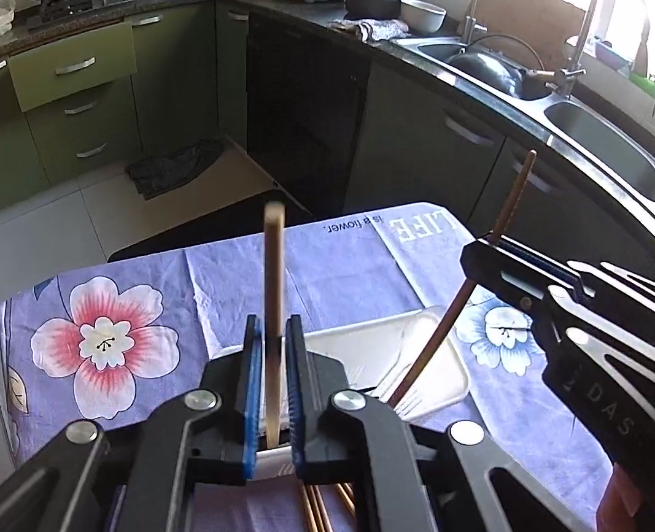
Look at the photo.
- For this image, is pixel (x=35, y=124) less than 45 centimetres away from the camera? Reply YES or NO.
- NO
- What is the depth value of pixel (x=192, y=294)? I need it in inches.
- 15.8 inches
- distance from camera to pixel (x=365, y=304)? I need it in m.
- 0.431 metres
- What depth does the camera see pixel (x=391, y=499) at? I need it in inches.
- 2.2 inches
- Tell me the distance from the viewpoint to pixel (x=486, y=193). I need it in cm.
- 79.8 centimetres
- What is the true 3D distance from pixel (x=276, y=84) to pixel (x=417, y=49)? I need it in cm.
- 55.8 centimetres
